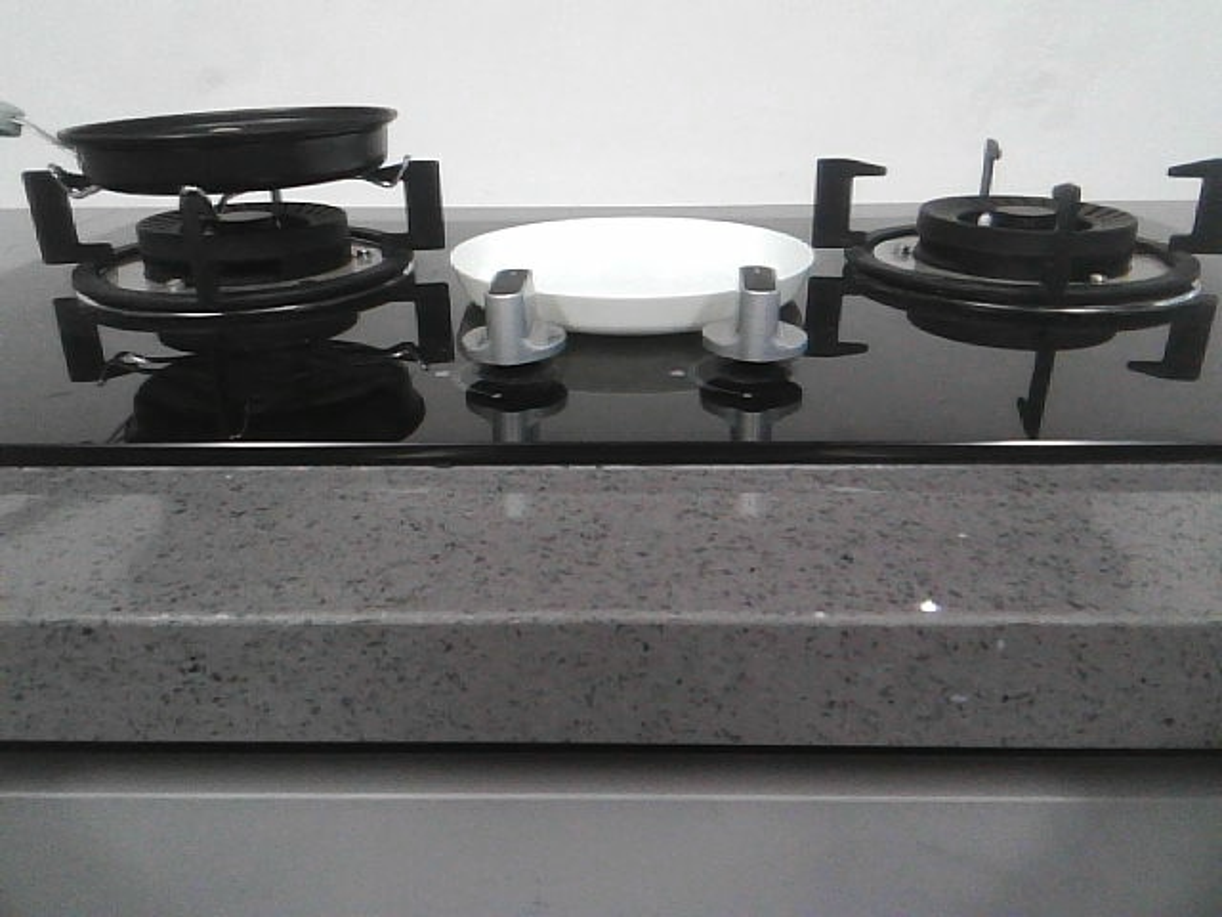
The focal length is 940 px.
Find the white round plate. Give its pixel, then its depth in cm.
(575, 260), 55.8 cm
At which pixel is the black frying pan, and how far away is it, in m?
(268, 149), 0.432 m
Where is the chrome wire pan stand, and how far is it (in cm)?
(75, 182), 50.3 cm
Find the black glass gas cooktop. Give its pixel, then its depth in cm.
(514, 392), 36.0 cm
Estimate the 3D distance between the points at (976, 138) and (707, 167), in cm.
21.9
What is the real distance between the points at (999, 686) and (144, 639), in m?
0.22
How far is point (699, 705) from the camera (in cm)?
24.2
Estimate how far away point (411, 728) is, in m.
0.25
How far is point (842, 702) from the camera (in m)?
0.24
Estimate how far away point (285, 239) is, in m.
0.48
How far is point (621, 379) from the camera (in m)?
0.41
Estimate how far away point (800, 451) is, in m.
0.31
